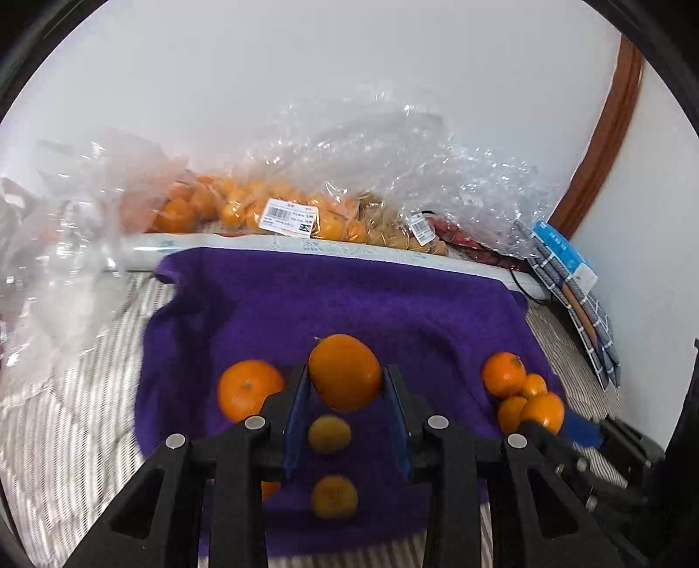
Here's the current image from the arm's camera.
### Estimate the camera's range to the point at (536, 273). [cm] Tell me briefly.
The range from the camera to the point at (536, 273) is 33.4 centimeters.

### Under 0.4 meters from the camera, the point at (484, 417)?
Yes.

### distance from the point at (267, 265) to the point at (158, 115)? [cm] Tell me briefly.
Straight-line distance, the point at (267, 265) to the point at (158, 115): 26.2 centimeters.

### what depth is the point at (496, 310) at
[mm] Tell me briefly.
Relative to the camera, the point at (496, 310) sits at a depth of 268 millimeters.

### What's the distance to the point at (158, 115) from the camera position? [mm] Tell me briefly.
The point at (158, 115) sits 209 millimeters from the camera.

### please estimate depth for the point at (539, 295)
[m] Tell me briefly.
The camera sees the point at (539, 295) at a depth of 0.336 meters.

